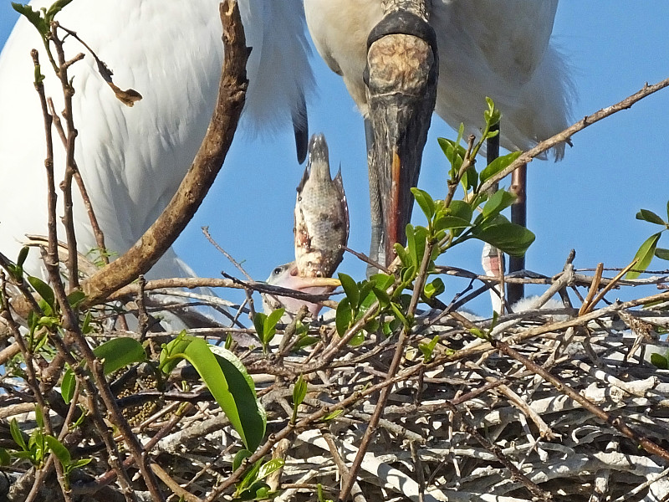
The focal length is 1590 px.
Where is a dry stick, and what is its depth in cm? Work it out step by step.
Location: (68, 155)
Edge pixels: (56, 24), (74, 288)
Span in pixels = sqrt((74 - 56)^2 + (288 - 24)^2) = 265 px
Physical span ≈ 25.2 cm
Distance = focal length * physical span / span in pixels = 1590 * 25.2 / 265 = 151.2 cm
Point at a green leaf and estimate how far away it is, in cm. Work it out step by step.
Location: (222, 384)
Edge pixels: (179, 335), (264, 433)
Span in pixels = sqrt((264 - 179)^2 + (433 - 335)^2) = 130 px
Physical span ≈ 12.4 cm
Distance = focal length * physical span / span in pixels = 1590 * 12.4 / 130 = 151.7 cm
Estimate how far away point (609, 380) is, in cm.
193.1
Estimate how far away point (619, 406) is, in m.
1.918
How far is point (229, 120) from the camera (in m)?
1.512
